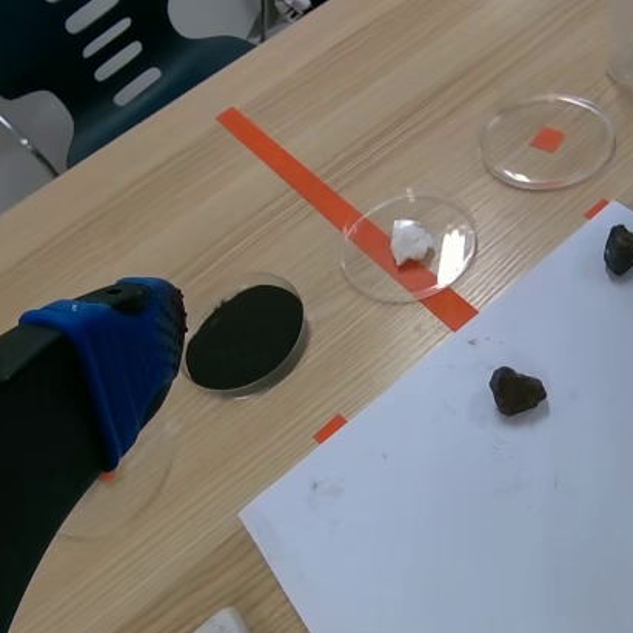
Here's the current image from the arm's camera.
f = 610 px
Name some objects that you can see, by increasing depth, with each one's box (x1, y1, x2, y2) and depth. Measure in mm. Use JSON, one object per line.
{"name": "dark brown rock", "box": [490, 367, 547, 416], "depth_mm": 315}
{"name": "petri dish", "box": [59, 413, 177, 539], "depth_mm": 354}
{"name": "white chunk", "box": [391, 219, 433, 266], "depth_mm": 396}
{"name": "black powder", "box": [186, 285, 303, 390], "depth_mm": 398}
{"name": "petri dish", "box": [342, 188, 477, 303], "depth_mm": 414}
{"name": "petri dish", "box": [481, 94, 615, 189], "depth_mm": 437}

